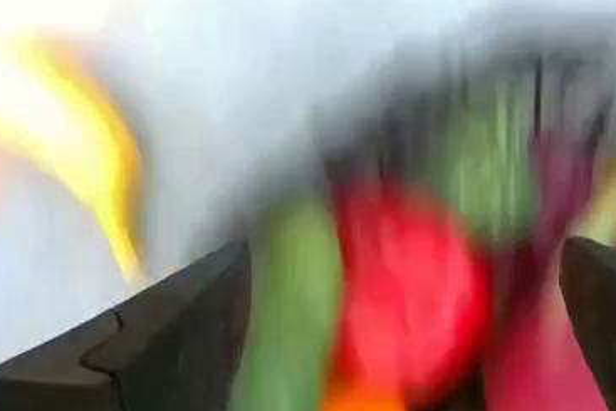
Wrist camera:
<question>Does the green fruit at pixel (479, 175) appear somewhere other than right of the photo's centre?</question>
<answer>No</answer>
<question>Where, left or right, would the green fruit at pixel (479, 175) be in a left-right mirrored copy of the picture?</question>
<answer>Left</answer>
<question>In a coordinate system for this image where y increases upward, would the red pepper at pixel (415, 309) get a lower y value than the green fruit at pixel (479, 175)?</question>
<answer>Yes</answer>
